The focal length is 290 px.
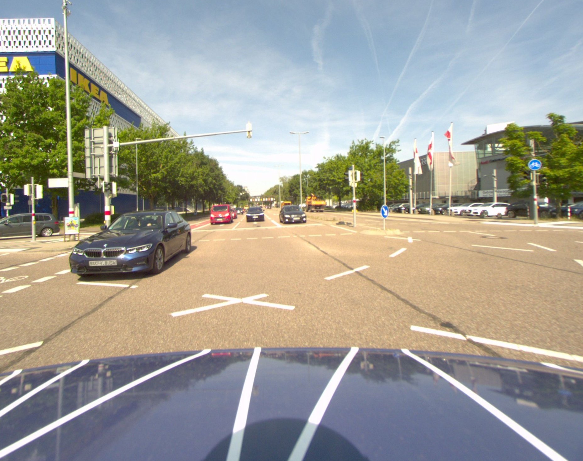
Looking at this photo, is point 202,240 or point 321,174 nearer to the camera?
point 202,240

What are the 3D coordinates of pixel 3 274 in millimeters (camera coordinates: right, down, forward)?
(-7979, 1233, 7185)

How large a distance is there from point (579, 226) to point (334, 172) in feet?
110

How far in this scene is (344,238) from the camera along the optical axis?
13.0 metres

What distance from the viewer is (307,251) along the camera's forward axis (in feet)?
32.3

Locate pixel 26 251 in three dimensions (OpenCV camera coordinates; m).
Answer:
(-10.82, 0.87, 10.61)

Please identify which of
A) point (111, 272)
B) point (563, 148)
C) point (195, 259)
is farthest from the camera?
point (563, 148)

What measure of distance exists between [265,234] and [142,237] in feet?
31.6

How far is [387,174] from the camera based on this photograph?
43370 mm

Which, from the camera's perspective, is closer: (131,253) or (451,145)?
(131,253)

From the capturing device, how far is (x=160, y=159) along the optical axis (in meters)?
34.0

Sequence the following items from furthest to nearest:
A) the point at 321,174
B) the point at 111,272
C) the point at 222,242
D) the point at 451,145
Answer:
1. the point at 321,174
2. the point at 451,145
3. the point at 222,242
4. the point at 111,272

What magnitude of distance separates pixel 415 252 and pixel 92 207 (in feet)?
173

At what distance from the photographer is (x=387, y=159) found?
48655 mm

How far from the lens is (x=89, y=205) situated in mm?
44846

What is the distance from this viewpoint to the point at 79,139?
2462 cm

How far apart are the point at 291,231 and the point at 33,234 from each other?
16.9 metres

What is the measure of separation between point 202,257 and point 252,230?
10.3 m

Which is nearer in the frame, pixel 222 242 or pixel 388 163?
pixel 222 242

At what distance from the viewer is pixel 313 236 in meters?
14.2

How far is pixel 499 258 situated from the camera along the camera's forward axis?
842 centimetres

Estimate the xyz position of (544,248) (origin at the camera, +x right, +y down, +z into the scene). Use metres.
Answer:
(7.78, 0.49, 10.07)

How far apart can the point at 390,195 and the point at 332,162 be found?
539 inches
